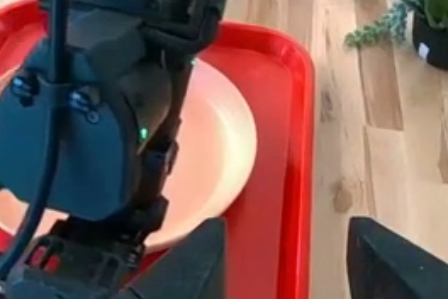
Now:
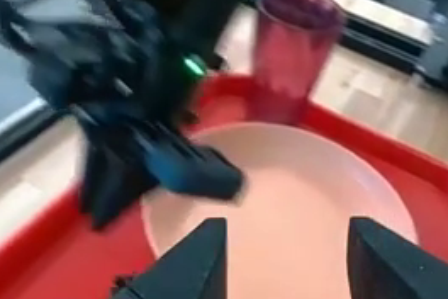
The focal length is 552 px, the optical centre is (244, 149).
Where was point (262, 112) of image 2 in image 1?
hidden
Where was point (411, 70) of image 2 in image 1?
out of view
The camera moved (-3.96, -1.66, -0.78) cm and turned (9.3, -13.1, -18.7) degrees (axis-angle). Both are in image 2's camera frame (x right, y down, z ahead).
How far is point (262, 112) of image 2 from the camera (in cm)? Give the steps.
In image 1: hidden, so can't triangulate
Depth by eye ≈ 59.9 cm
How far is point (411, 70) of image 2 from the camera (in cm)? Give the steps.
In image 1: out of view, so can't triangulate
Depth by eye ≈ 78.9 cm
